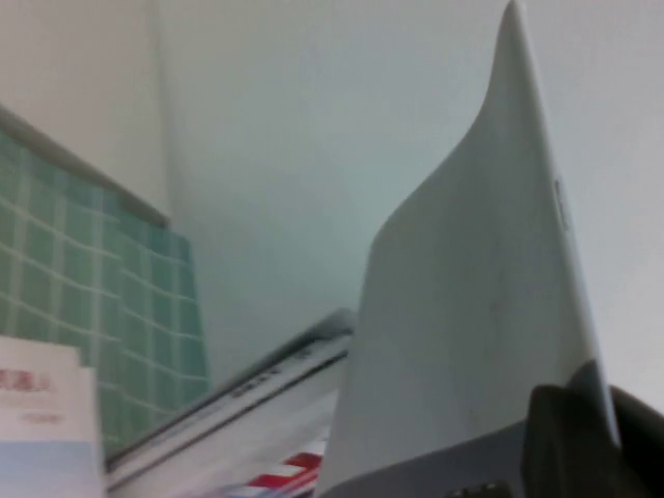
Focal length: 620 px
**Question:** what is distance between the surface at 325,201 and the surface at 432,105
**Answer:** Approximately 14.0 centimetres

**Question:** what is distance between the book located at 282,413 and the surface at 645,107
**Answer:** Approximately 39.8 centimetres

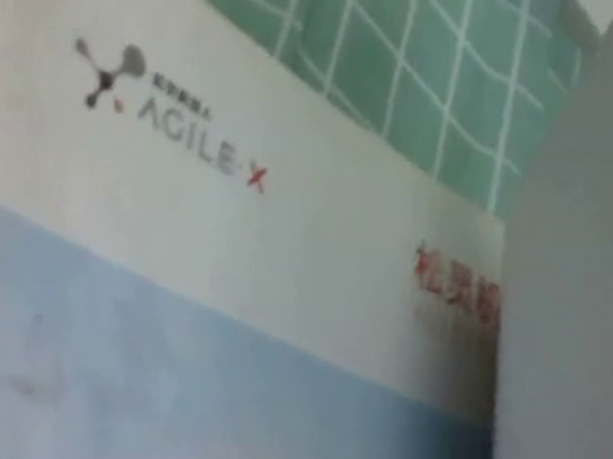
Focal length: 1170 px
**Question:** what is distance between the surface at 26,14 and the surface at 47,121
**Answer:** Approximately 1.8 centimetres

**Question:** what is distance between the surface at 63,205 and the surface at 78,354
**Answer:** Approximately 2.5 centimetres

